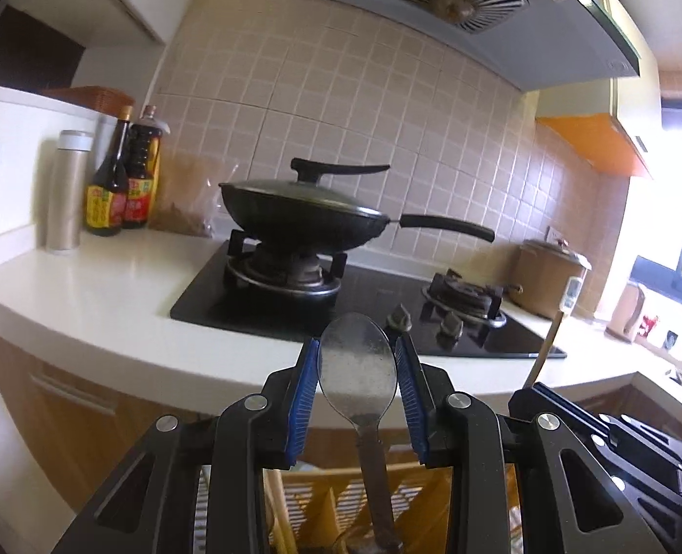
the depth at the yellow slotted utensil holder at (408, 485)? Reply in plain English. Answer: 16.7 cm from the camera.
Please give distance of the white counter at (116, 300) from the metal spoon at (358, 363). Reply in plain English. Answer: Best guess: 33.6 cm.
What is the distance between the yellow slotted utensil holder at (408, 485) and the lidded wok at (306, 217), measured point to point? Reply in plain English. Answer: Roughly 35.2 cm in a straight line.
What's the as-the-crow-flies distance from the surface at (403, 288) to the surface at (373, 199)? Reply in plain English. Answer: It comes to 29.1 cm.
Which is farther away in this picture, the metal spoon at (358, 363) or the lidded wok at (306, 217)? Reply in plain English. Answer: The lidded wok is the farther one.
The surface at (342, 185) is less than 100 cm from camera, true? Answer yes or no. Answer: Yes
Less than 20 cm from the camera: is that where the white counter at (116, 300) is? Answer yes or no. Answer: No
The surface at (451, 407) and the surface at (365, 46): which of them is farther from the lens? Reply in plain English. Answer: The surface at (365, 46) is more distant.
